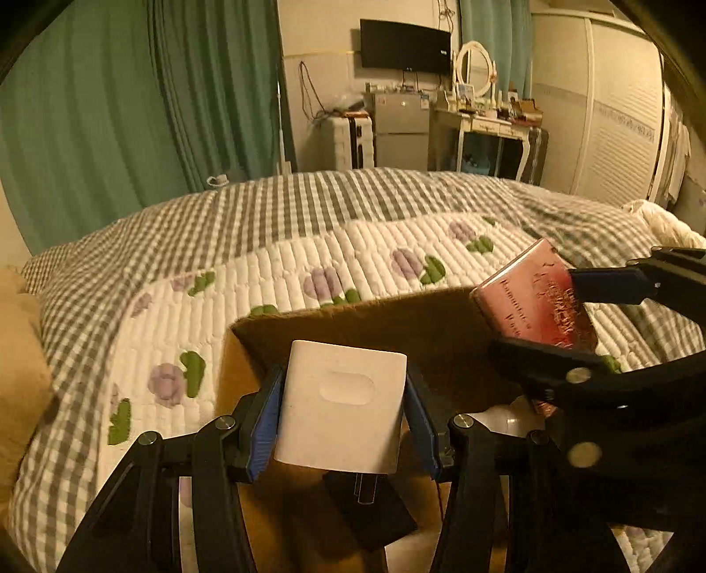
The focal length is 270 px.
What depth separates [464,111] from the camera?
1.476 meters

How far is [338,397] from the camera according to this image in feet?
0.323

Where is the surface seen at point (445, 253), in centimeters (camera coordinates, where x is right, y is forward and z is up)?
(12.8, 31.8, 6.0)

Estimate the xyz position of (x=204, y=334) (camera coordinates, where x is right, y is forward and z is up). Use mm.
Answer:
(-143, 256, -34)

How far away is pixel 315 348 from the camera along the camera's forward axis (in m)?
0.106

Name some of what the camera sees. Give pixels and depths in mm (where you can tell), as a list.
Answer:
- open cardboard box (366, 322): 155 mm
- tan pillow (20, 366)
- grey checked bedspread (309, 203): 397 mm
- white charger block (341, 403): 97 mm

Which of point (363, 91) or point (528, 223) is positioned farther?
point (363, 91)

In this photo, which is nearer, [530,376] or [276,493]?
[530,376]

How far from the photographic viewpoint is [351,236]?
1.092 feet

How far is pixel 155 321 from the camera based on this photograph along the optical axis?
0.256 meters

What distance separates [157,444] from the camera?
0.060 meters

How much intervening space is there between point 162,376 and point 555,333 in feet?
0.990

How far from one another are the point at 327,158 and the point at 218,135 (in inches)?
35.46

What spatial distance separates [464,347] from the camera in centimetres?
19.0

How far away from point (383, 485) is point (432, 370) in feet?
0.321

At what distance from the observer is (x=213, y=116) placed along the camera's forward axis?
1.541 m

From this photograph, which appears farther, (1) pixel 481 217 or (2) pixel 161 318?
(1) pixel 481 217

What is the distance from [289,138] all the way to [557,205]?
196.9cm
